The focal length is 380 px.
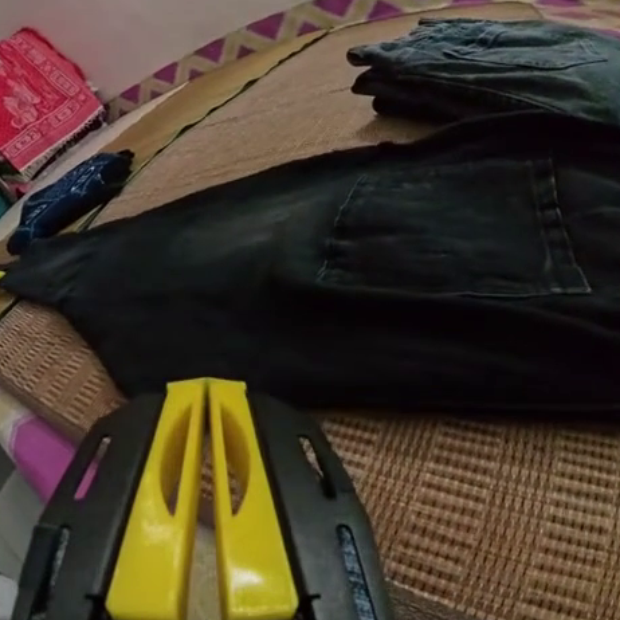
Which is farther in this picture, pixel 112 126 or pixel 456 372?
pixel 112 126

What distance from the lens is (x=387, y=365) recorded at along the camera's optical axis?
0.24 meters

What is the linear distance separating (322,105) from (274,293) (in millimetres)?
608

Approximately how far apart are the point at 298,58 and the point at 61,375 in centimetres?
148.7

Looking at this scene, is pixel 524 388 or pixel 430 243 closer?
pixel 524 388

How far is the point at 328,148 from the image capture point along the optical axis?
574mm

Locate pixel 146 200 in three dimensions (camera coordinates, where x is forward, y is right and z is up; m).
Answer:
(0.714, -0.314, 0.231)

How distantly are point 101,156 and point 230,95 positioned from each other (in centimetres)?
51.1

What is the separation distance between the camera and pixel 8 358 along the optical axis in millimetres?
483

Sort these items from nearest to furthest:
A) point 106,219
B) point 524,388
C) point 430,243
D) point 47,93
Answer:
1. point 524,388
2. point 430,243
3. point 106,219
4. point 47,93

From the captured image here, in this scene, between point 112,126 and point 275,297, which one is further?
point 112,126

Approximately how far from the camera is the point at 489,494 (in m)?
0.18

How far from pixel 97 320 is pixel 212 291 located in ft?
0.55

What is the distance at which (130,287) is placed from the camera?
44.0cm

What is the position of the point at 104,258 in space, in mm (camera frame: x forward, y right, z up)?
(559, -326, 95)

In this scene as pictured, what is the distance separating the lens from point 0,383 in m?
0.44

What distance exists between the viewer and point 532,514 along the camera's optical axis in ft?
0.56

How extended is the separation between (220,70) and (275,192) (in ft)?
6.65

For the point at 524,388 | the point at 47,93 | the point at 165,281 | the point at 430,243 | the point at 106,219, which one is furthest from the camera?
the point at 47,93

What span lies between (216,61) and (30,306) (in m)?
2.36

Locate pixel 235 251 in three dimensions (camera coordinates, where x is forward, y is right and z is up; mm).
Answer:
(407, -78, 64)

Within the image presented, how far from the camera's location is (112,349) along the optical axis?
0.36m

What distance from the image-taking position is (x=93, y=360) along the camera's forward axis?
391mm
